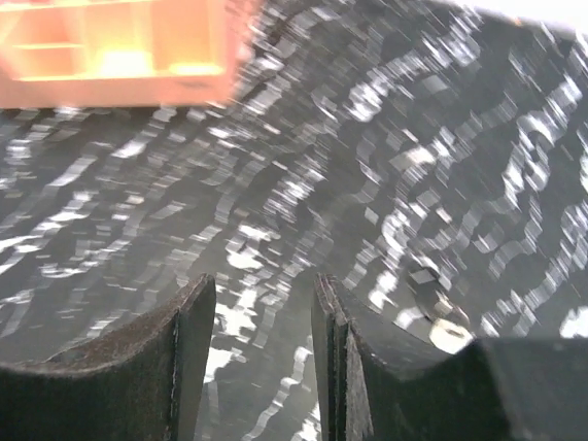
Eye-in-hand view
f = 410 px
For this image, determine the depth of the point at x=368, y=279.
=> roughly 32cm
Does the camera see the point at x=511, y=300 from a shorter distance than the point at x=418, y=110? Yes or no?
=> yes
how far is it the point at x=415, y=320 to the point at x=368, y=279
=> roughly 5cm
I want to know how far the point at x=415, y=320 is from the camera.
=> roughly 30cm
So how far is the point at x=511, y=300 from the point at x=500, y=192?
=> roughly 9cm
